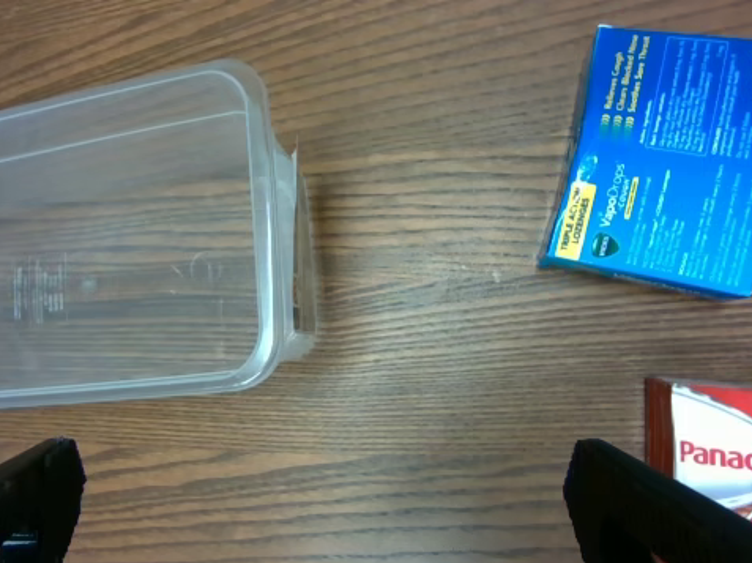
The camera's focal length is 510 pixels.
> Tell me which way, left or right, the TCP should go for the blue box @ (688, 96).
Right
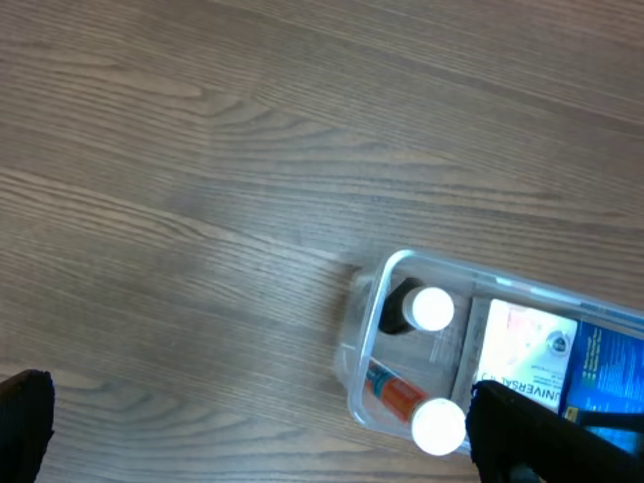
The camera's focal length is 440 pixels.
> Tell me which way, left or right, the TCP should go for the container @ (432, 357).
Right
